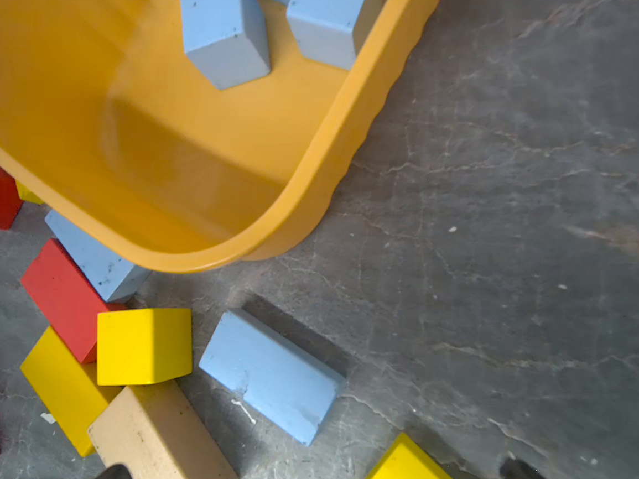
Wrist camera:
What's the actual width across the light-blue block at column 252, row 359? roughly 3.1 cm
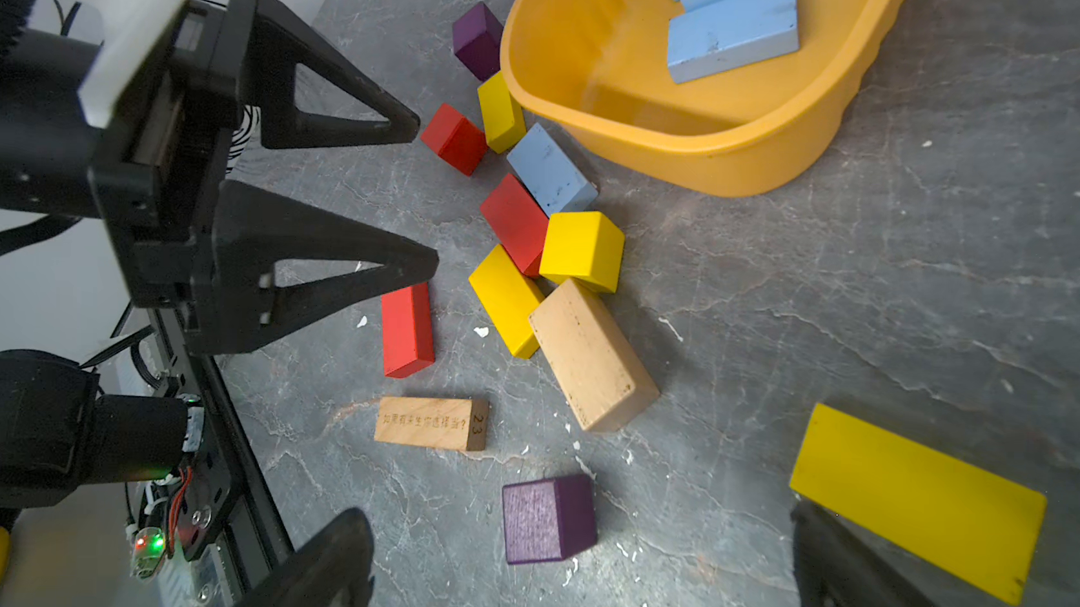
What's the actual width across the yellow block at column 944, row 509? roughly 2.9 cm
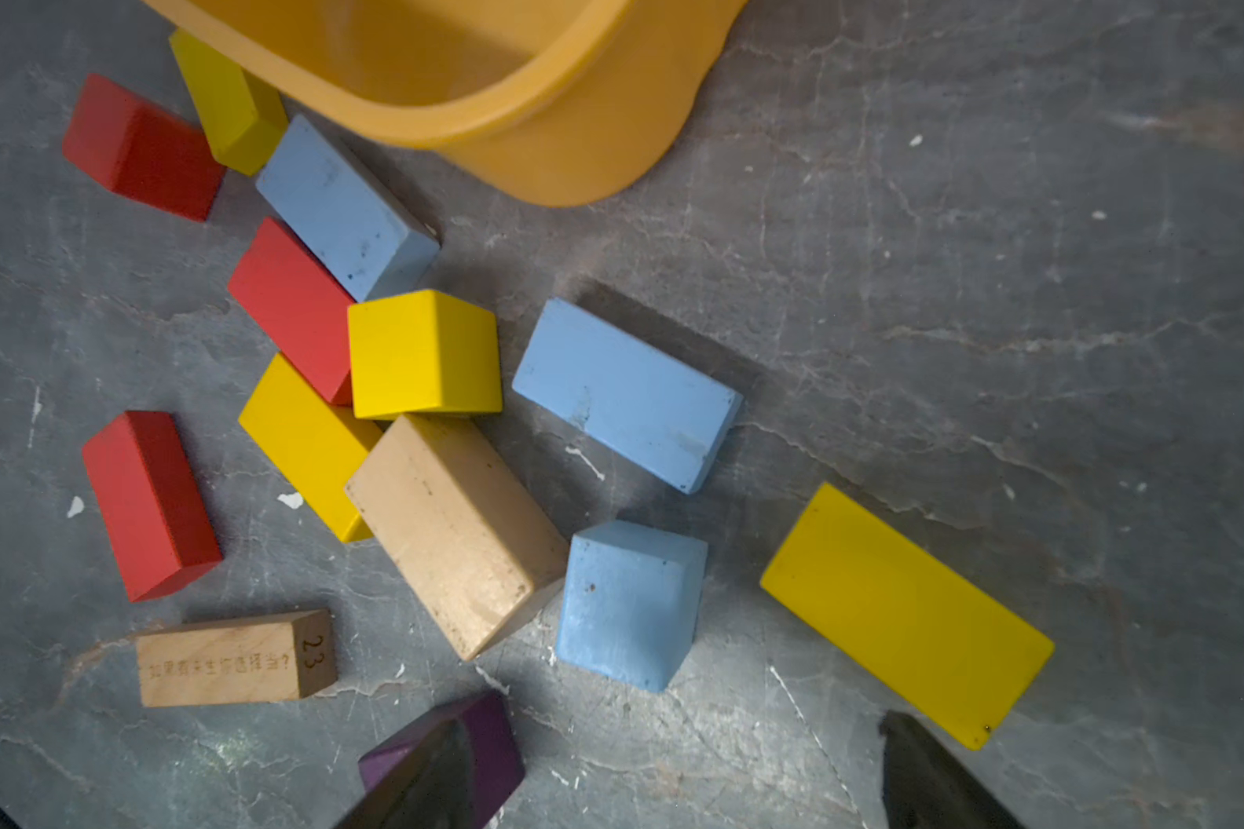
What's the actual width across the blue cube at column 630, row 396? roughly 2.8 cm
